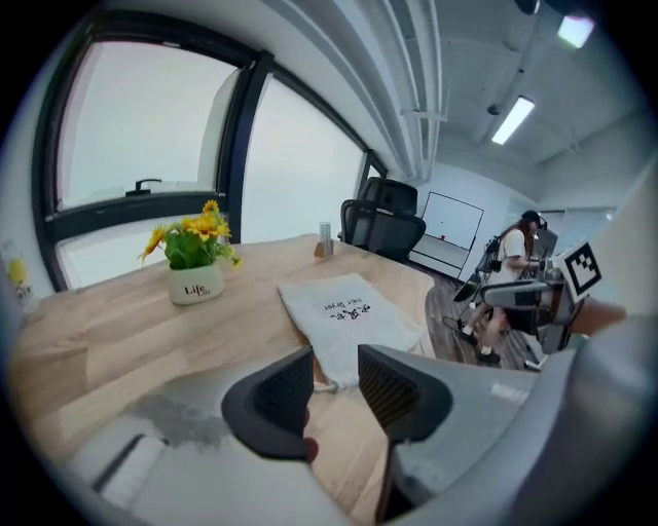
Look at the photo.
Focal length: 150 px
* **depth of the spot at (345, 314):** 327 mm.
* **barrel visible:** No.
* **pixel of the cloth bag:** (349, 310)
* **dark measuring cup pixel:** Not visible.
